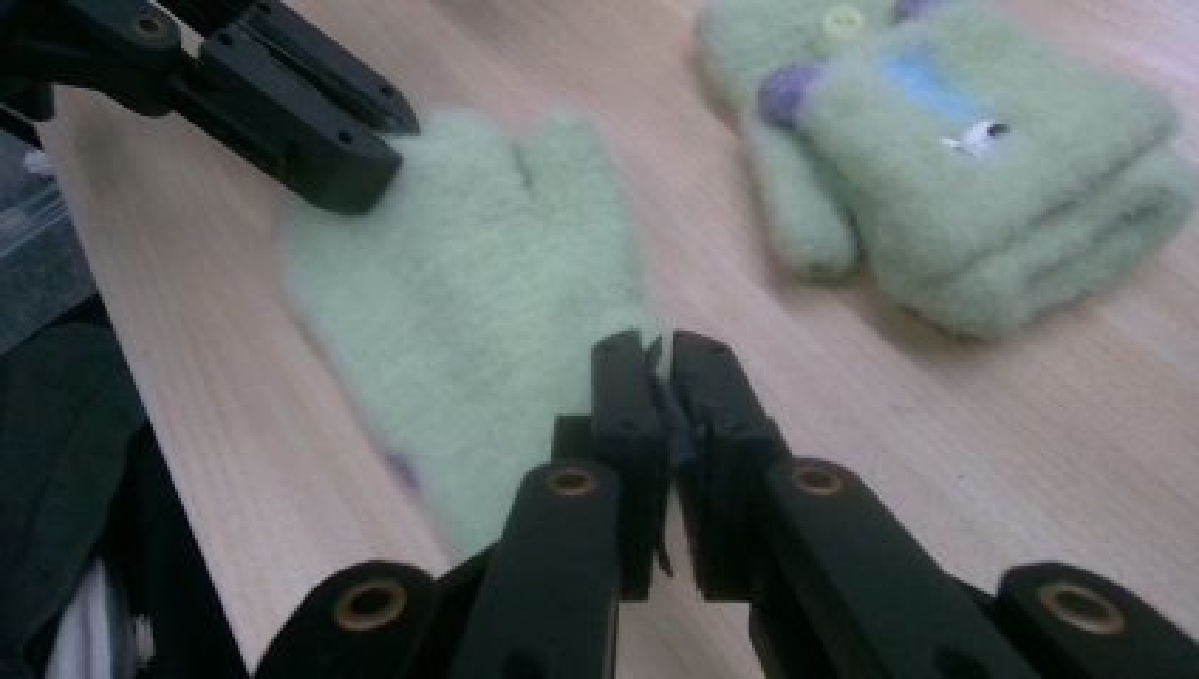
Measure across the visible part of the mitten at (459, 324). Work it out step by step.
Physical size ≈ 7.9 cm
Edges: (347, 395), (628, 220)
Size in the image = √((628 − 347)² + (395 − 220)²) = 331 px
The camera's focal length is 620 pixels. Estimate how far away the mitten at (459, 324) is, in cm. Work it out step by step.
Depth = focal length × physical size / size in the image = 620 × 7.9 / 331 = 14.8 cm
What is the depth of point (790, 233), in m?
0.138
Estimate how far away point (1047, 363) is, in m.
0.130
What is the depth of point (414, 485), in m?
0.135
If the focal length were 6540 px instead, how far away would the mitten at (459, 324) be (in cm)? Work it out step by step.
Depth = focal length × physical size / size in the image = 6540 × 7.9 / 331 = 156.1 cm
